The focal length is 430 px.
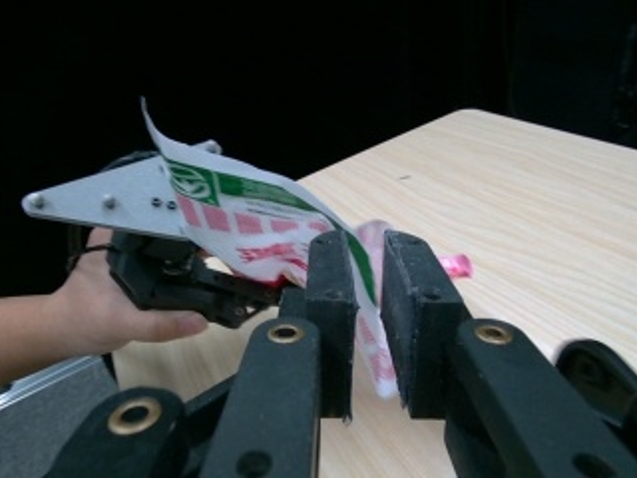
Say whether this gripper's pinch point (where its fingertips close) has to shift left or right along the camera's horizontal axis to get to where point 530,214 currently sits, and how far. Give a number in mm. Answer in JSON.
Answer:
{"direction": "right", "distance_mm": 206}

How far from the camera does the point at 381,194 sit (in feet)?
1.735

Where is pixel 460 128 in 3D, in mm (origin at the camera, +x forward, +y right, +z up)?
(635, 211, 164)

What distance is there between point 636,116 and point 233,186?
1887 mm

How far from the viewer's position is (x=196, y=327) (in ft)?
0.851

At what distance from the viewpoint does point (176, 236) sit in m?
0.201

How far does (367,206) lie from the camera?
51.3 cm

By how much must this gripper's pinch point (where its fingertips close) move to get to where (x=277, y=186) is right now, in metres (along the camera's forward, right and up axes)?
(0.057, -0.027, 0.027)

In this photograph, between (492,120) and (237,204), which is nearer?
(237,204)

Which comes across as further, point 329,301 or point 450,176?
point 450,176

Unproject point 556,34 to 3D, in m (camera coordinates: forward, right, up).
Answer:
(1.304, 0.731, 0.627)

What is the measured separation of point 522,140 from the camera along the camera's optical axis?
1.874 feet

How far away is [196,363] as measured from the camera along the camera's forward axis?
14.46 inches

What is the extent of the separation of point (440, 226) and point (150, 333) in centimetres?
30.8

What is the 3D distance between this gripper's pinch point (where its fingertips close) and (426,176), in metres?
0.457

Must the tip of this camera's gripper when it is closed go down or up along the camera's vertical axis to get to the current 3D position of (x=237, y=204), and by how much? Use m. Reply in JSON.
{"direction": "up", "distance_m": 0.021}

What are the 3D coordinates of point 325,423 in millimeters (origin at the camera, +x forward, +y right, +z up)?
(296, 5, -126)

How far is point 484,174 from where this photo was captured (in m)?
0.519

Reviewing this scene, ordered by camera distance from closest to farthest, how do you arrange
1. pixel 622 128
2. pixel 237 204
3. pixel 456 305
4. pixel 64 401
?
pixel 456 305 → pixel 237 204 → pixel 64 401 → pixel 622 128

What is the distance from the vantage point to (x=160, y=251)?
237 mm

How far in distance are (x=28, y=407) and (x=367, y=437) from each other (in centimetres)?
136.0

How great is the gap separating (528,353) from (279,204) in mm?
125

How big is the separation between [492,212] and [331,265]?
0.409m

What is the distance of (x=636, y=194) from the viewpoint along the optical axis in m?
0.430

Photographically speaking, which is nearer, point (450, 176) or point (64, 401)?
point (450, 176)

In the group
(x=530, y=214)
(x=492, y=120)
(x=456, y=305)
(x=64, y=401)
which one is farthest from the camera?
(x=64, y=401)

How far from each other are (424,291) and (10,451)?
4.800ft
